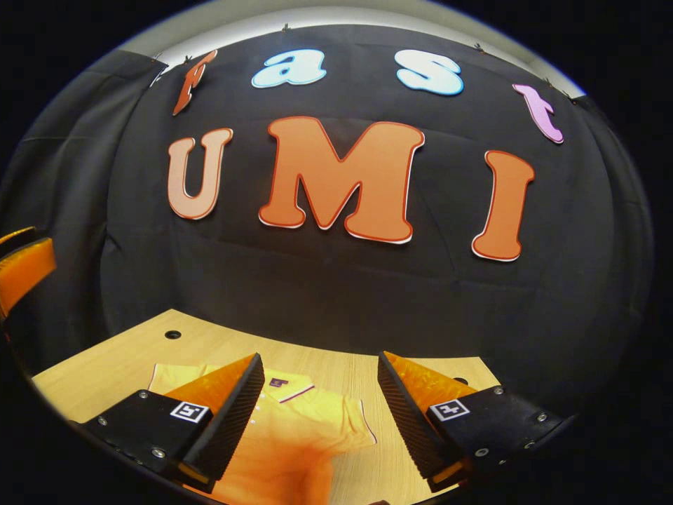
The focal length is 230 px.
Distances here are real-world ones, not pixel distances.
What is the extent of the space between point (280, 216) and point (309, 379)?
461mm

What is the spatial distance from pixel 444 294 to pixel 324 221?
0.373 meters

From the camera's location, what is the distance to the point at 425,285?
0.530 m

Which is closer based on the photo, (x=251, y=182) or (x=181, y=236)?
(x=251, y=182)

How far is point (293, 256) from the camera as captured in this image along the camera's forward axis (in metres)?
0.562

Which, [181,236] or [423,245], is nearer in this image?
[423,245]

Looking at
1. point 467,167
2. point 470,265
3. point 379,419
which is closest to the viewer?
point 379,419

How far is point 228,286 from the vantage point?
0.616 metres

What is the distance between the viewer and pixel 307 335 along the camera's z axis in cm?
61.7

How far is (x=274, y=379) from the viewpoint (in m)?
0.431

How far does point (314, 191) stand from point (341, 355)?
51.9cm

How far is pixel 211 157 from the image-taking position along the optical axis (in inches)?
20.98

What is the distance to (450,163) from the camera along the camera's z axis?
455 millimetres

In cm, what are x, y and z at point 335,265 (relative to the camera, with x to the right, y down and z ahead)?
(-0.2, 3.6, 55.1)

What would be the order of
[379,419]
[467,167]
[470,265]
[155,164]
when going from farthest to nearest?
1. [155,164]
2. [470,265]
3. [467,167]
4. [379,419]

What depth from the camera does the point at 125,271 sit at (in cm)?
55.0

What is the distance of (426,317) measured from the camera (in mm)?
551

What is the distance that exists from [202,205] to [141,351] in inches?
20.49

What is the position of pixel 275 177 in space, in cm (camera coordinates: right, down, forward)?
(-15.0, -21.6, 52.0)

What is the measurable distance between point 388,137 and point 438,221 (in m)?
0.256

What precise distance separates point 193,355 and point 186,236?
420 mm

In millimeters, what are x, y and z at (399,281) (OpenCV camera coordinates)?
(157, 81, 538)

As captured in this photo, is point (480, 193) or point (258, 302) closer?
point (480, 193)
